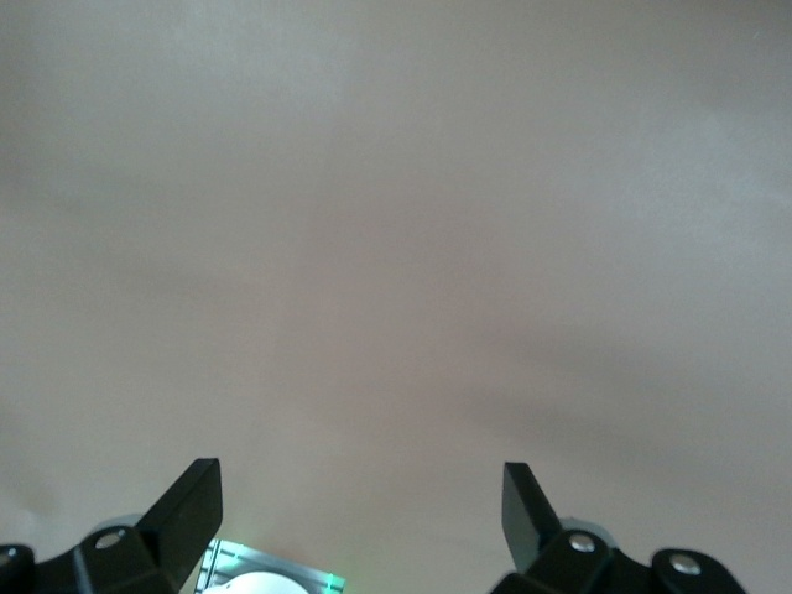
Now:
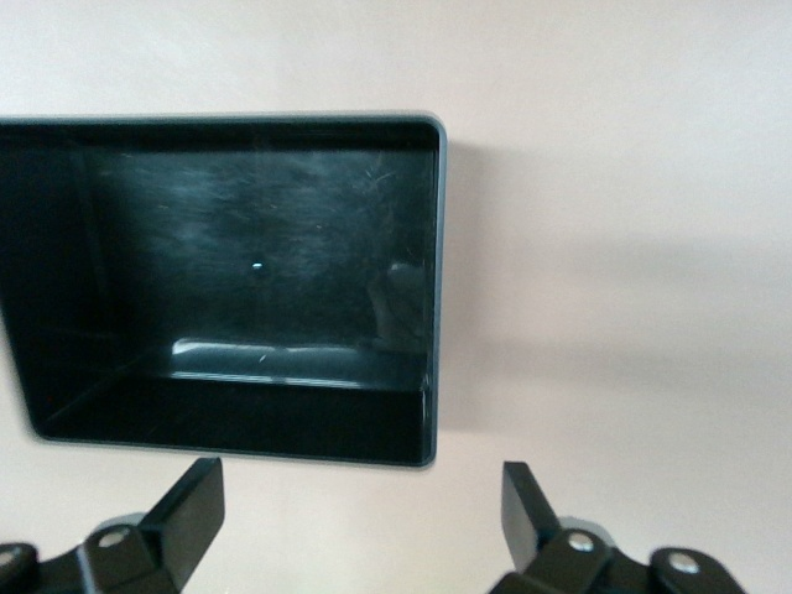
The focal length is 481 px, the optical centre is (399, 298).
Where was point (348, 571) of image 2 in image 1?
[300, 476]
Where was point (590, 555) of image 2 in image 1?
on the gripper
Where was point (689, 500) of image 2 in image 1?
[581, 459]
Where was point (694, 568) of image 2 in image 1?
on the gripper
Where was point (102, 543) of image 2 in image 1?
on the gripper
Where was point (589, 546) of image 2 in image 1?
on the gripper
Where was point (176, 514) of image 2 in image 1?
on the gripper
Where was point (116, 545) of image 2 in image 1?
on the gripper
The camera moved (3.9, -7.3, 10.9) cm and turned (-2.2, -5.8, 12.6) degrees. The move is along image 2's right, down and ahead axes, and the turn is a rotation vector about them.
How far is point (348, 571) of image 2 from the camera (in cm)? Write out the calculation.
Same point in image 1: (300, 476)
Lens distortion: small
With the camera's turn undone = (300, 476) rotated by (2.2, 5.8, -12.6) degrees = (388, 465)
Parallax in y = 465 - 571 = -106 px
Pixels from centre = 465 - 298 = 167 px
Depth = (focal length · move down - pixels from centre · move ahead) / parallax = (481 · (-7.3) - 167 · 10.9) / (-106) = (-3511.3 - 1820.3) / (-106) = -5331.6 / (-106) = 50.3 cm
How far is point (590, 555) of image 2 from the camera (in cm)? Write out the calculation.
Same point in image 1: it moves with the camera, so can't triangulate
Depth ≈ 10.0 cm
